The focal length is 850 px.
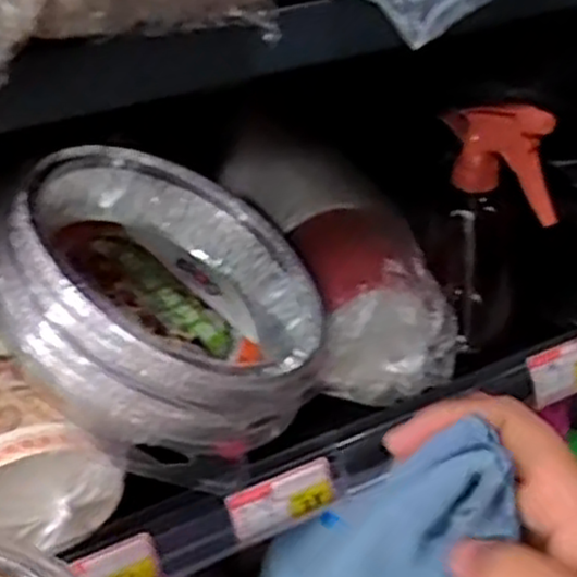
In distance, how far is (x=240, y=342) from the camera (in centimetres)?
52.1

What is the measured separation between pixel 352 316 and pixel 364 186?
13.0cm

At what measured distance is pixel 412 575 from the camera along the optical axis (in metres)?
0.30

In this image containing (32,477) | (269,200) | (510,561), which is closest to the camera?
(510,561)

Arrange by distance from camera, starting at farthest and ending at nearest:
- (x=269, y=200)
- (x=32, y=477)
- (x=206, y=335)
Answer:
1. (x=269, y=200)
2. (x=206, y=335)
3. (x=32, y=477)

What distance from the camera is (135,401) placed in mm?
428

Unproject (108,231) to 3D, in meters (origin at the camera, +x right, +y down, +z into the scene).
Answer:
(-0.110, -0.035, 0.525)

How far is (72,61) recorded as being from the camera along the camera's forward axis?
367 mm

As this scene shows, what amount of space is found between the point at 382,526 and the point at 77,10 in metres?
0.23

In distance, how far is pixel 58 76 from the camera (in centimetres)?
36.7

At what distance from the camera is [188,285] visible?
0.54 meters

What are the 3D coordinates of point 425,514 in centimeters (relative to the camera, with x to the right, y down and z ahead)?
(4.7, 7.8, 29.3)

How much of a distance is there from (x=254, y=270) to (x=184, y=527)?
16.6 centimetres

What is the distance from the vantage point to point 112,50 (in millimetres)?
370

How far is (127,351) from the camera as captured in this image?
40.6cm

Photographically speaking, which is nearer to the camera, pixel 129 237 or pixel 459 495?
pixel 459 495

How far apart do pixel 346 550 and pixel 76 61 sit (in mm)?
229

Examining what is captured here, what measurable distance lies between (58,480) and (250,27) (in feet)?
0.85

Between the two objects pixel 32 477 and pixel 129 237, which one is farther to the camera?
pixel 129 237

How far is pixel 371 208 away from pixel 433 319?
93mm

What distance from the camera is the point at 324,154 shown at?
64.6 cm

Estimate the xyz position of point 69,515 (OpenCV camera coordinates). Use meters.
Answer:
(-0.118, 0.122, 0.461)
